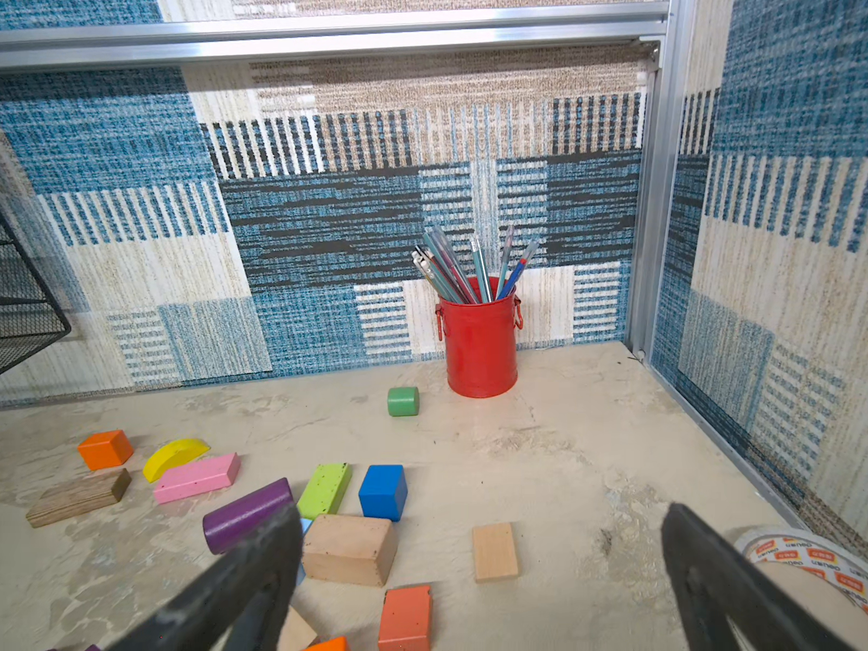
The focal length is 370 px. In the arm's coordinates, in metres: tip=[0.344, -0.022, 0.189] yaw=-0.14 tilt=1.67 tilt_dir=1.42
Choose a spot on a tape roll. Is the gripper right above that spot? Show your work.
Tape roll: pixel (824, 568)
Going straight down, the gripper lands: below the image
Offset right in the image ≈ 0.214 m
Offset up in the image ≈ 0.103 m
Image right, in the arm's axes = (cos(yaw), sin(yaw)) = (cos(-0.14), sin(-0.14)) = (0.990, -0.140)
Image up, in the arm's axes = (-sin(yaw), cos(yaw)) = (0.140, 0.990)
Move = offset right · image right + offset up · image up = 0.214 · (0.990, -0.140) + 0.103 · (0.140, 0.990) = (0.226, 0.072) m
Goal = tip + move = (0.344, -0.022) + (0.226, 0.072) = (0.570, 0.050) m
Distance to move = √(0.226² + 0.072²) = 0.237 m
Lined up (within 0.02 m)? 0.237 ≥ 0.02, so no
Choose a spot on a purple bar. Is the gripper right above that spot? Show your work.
Purple bar: pixel (244, 513)
Going straight down, the gripper lands: below the image
Offset right in the image ≈ -0.201 m
Offset up in the image ≈ 0.148 m
Image right, in the arm's axes = (cos(yaw), sin(yaw)) = (cos(-0.14), sin(-0.14)) = (0.990, -0.140)
Image up, in the arm's axes = (-sin(yaw), cos(yaw)) = (0.140, 0.990)
Move = offset right · image right + offset up · image up = -0.201 · (0.990, -0.140) + 0.148 · (0.140, 0.990) = (-0.178, 0.175) m
Goal = tip + move = (0.344, -0.022) + (-0.178, 0.175) = (0.166, 0.153) m
Distance to move = √((-0.178)² + 0.175²) = 0.250 m
Lined up (within 0.02 m)? 0.250 ≥ 0.02, so no
